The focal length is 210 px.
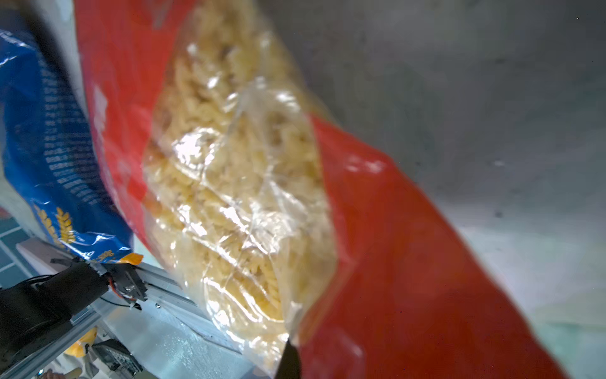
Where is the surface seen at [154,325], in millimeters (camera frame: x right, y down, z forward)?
(-299, 236, 415)

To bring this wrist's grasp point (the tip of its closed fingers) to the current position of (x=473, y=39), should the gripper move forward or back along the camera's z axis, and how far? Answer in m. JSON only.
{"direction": "back", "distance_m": 0.021}

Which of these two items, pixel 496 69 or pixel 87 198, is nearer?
pixel 496 69

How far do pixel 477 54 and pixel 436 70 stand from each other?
13 mm

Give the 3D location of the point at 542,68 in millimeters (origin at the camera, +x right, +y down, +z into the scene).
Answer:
(77, -40, 70)

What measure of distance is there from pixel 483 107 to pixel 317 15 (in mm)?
72

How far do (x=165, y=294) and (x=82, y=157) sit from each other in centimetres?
20.5

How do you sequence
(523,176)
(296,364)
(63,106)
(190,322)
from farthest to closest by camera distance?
(190,322) > (63,106) > (523,176) > (296,364)

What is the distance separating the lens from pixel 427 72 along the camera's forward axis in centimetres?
8.2

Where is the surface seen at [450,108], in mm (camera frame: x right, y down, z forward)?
(57, -33, 84)

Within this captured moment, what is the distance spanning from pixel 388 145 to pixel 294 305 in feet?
0.27

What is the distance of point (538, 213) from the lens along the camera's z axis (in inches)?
3.49

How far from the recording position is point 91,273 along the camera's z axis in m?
0.33

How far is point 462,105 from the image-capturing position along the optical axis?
8.2cm

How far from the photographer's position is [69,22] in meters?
0.14

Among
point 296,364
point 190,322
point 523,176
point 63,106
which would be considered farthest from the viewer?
point 190,322

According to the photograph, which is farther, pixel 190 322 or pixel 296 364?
pixel 190 322

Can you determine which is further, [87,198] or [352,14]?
[87,198]

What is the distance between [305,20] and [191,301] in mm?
322

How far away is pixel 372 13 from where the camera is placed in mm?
80

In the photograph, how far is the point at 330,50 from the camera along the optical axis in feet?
0.29

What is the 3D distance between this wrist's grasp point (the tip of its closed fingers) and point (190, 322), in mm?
315

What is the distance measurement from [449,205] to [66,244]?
27.8cm

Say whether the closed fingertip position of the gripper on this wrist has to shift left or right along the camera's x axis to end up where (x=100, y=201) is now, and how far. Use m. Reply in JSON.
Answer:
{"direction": "left", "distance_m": 0.186}

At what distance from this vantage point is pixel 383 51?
0.08m

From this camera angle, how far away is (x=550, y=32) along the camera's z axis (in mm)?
66

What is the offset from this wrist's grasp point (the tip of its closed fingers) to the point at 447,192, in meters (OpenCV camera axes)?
(0.066, -0.052, 0.005)
